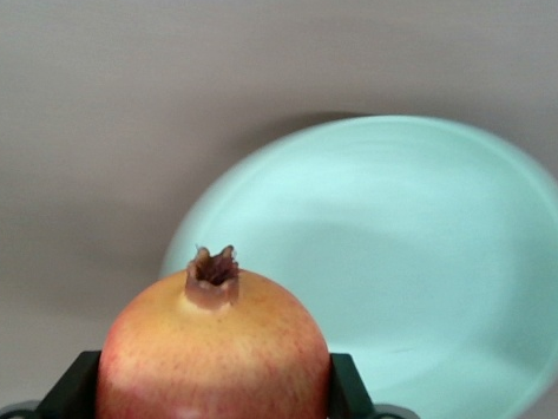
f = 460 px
Operator: Estimate the real-world distance between the green plate near [434, 261] and the apple near [211, 372]. Tell me briefly.
Robot: The Euclidean distance from the green plate near [434, 261] to the apple near [211, 372] measures 19.2 cm.
Operator: Could you estimate how far the green plate near [434, 261] is from the camera? Tell me briefly.
Robot: From the viewpoint of this photo, the green plate near [434, 261] is 27.4 cm away.
Operator: the point at [34, 126] further than 40 cm from cam
True or false?
Robot: false
